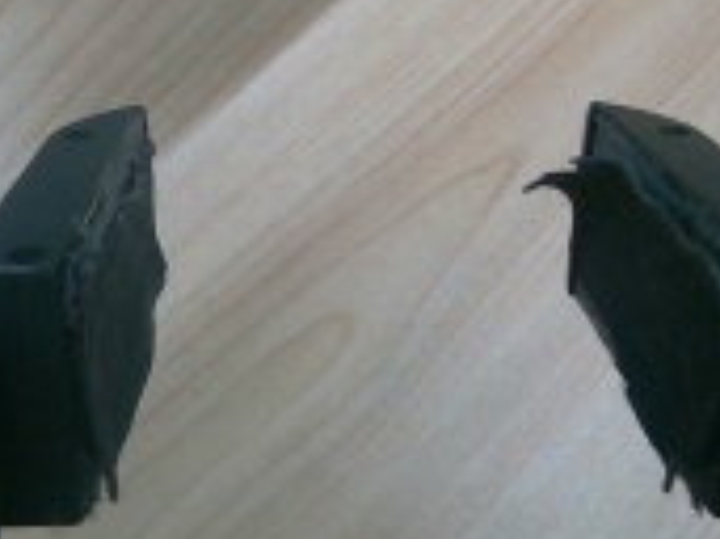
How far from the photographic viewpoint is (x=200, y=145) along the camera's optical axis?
0.589 feet

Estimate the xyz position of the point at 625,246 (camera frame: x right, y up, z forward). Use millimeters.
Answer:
(28, 3, 100)

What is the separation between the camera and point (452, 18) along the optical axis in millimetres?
194

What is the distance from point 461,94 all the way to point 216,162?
5.3 centimetres

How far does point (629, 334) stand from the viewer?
10.0 cm

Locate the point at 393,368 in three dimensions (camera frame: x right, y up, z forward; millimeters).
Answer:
(6, -18, 177)

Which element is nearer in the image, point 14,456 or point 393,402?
point 14,456

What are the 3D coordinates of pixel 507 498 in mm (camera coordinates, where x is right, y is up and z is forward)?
(27, -42, 176)

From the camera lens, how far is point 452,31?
0.19 meters

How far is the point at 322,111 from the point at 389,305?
0.136 ft

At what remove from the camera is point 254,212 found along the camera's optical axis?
0.586ft

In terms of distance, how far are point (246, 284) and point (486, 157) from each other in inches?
2.20

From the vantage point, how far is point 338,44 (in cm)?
18.8

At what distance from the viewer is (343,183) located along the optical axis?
0.599 feet

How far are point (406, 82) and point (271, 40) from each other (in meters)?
0.03

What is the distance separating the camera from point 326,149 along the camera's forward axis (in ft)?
0.60

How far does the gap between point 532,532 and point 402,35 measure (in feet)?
0.33

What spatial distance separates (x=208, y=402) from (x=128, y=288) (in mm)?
79

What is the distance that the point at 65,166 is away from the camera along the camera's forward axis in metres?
0.09

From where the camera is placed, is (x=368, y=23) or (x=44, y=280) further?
(x=368, y=23)

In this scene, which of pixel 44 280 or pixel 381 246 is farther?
pixel 381 246
